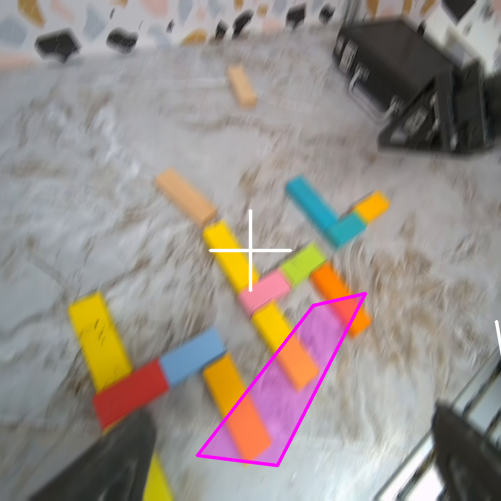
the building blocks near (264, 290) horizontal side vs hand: Left
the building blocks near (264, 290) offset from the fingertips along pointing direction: 22 centimetres
